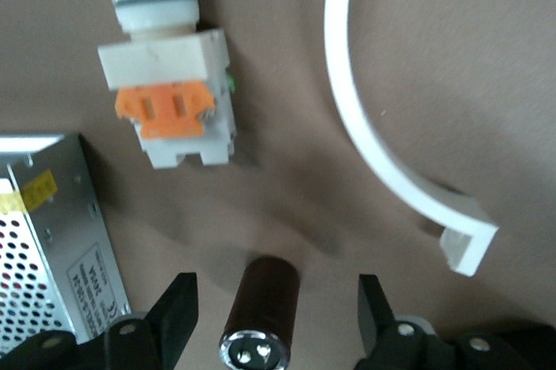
Sideways and up-down adjustment to point the claw at the capacitor at 260,329, in m? left 0.006 m / down 0.004 m
Checking: how far is the capacitor at 260,329 from my camera right now, in m? about 0.149 m
